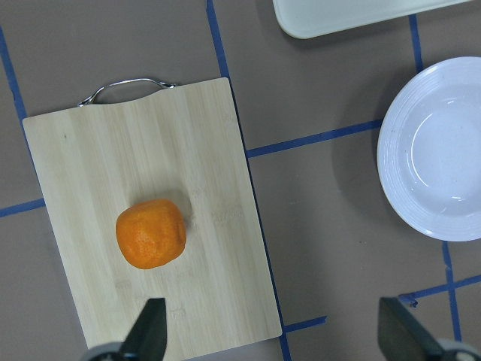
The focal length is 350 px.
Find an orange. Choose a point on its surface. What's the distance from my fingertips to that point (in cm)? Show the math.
Where the fingertips would meet: pixel (269, 307), depth ≈ 16.0 cm
Orange: pixel (151, 227), depth ≈ 35.7 cm
Forward = object depth − fingertip depth = 35.7 − 16.0 = 19.7 cm
Right of the fingertips ≈ -10.6 cm
Down from the fingertips ≈ -1.1 cm
Straight-line distance = √(forward² + right² + down²) = √(19.7² + (-10.6)² + (-1.1)²) = 22.4 cm
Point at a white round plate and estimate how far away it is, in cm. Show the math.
Position in the image: (430, 135)
Opposite edges: (429, 68), (429, 235)
Size in pixels = 235 − 68 = 167 px
True size ≈ 20.0 cm
Distance = focal length × true size / size in pixels = 350 × 20.0 / 167 = 41.9 cm
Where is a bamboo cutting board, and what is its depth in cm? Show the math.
Position in the image: (169, 144)
Opposite edges: (58, 248), (254, 207)
Size in pixels = √((254 − 58)² + (248 − 207)²) = 200 px
True size ≈ 24.3 cm
Distance = focal length × true size / size in pixels = 350 × 24.3 / 200 = 42.5 cm
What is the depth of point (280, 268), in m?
0.451
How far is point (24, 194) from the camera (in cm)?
41.8
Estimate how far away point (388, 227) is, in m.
0.457
